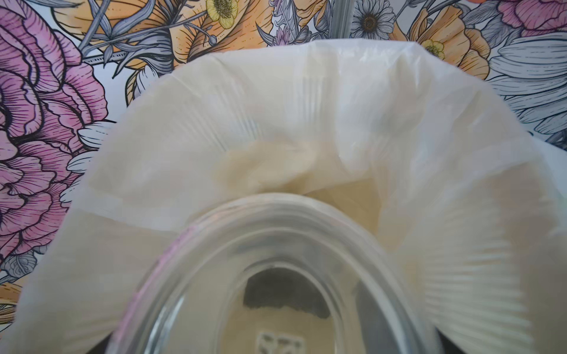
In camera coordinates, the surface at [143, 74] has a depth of 27.7 centimeters.
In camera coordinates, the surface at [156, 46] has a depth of 27.2 centimeters.
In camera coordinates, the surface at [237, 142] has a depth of 21.5 centimeters.
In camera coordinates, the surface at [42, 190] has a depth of 26.1 centimeters.
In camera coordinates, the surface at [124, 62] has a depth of 25.5 centimeters.
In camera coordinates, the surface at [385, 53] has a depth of 14.2 centimeters.
